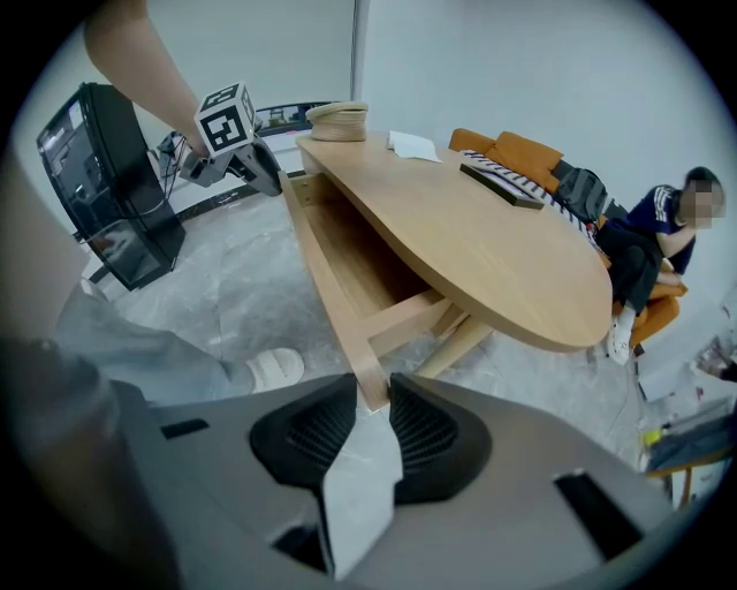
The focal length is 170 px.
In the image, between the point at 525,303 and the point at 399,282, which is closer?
the point at 525,303

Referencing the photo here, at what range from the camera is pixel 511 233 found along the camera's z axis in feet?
0.535

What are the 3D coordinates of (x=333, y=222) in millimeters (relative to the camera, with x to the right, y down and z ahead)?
(-71, -120, 291)

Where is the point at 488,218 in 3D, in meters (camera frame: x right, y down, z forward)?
(0.138, -0.087, 0.176)

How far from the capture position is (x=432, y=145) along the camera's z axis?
341 mm

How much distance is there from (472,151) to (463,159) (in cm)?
98.4

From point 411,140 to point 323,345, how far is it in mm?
626

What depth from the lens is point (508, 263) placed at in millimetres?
130

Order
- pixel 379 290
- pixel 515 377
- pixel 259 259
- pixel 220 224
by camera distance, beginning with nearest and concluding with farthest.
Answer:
pixel 379 290 → pixel 515 377 → pixel 259 259 → pixel 220 224

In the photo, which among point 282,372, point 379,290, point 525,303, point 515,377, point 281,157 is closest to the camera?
point 525,303

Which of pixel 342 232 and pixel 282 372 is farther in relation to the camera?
pixel 282 372

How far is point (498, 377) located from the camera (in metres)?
0.485

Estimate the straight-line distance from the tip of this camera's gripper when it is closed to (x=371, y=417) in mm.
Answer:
433

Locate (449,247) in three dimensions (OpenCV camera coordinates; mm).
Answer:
(63, -36, 134)

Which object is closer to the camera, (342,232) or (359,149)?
(342,232)

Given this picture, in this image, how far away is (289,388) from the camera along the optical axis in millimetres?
77

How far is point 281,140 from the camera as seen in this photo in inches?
39.20

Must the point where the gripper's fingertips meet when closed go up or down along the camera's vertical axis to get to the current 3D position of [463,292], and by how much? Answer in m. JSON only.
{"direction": "up", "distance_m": 0.052}

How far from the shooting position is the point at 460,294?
0.367 ft

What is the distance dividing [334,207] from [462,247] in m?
0.272

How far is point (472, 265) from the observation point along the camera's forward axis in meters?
0.123

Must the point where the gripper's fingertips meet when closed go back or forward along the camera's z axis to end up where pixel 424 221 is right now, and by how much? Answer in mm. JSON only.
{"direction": "forward", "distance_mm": 47}

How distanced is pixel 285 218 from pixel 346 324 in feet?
3.505

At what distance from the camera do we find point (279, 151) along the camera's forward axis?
996 millimetres

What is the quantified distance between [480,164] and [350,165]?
1.384 feet

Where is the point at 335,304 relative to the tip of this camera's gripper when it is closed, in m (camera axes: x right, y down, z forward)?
(-0.020, -0.043, 0.015)
